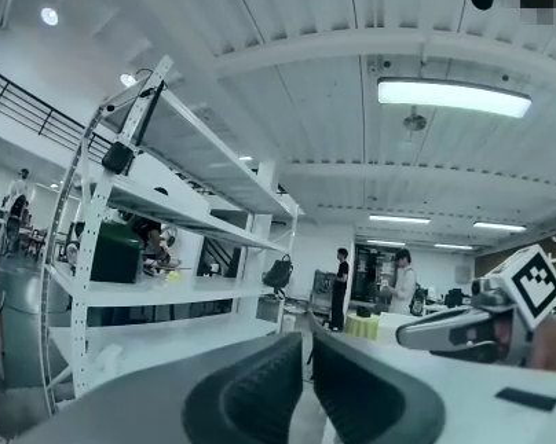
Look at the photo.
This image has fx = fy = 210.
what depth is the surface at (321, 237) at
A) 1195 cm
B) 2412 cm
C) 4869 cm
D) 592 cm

D

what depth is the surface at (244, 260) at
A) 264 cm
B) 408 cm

A

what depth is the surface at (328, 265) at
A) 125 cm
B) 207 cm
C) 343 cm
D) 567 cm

D

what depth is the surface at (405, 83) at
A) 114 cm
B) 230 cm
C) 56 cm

A

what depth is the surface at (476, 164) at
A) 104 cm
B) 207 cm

B

